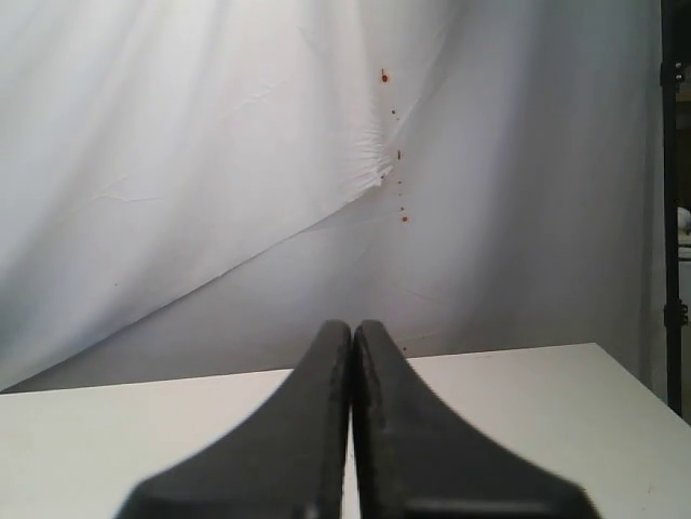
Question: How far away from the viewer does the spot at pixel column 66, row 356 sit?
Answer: 36.1 in.

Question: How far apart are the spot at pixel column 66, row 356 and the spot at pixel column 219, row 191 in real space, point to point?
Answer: 15.4 in.

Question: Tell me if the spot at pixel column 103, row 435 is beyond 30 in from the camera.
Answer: No.

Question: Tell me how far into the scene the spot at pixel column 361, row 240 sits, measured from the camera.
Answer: 35.1 in.

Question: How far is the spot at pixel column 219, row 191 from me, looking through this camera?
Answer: 33.9 in.

